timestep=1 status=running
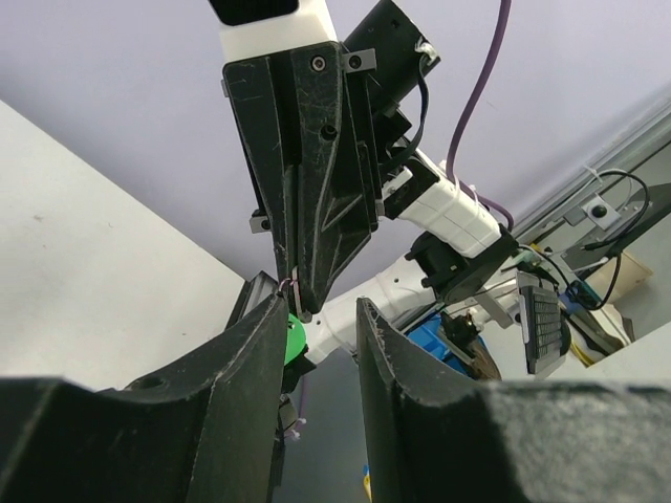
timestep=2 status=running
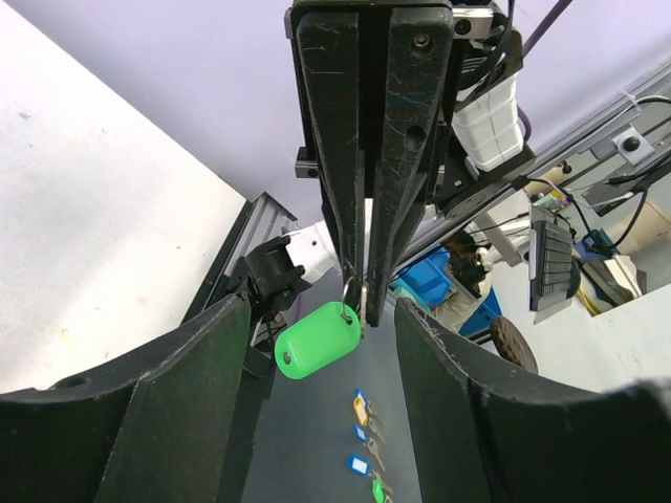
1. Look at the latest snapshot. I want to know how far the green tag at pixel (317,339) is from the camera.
165 mm.
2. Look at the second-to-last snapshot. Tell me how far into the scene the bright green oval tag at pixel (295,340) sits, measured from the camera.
166 mm.
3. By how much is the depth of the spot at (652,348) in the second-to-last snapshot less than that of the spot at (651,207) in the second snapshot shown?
370 mm.
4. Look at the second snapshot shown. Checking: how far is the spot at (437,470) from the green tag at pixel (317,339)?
86 mm.
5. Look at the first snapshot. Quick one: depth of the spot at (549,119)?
701 mm.
